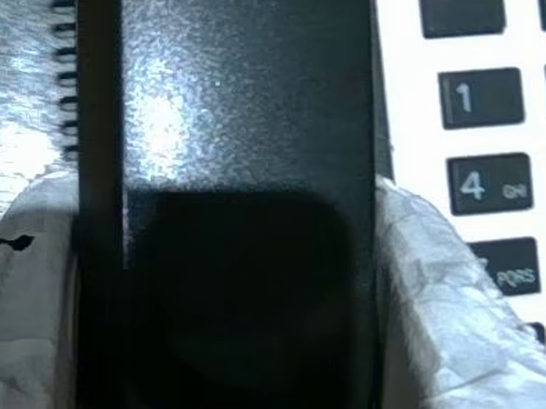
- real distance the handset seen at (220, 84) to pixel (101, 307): 0.026 m
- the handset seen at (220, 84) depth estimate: 0.094 m
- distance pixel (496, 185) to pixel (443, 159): 0.011 m
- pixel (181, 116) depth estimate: 0.093 m
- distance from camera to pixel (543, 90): 0.169 m
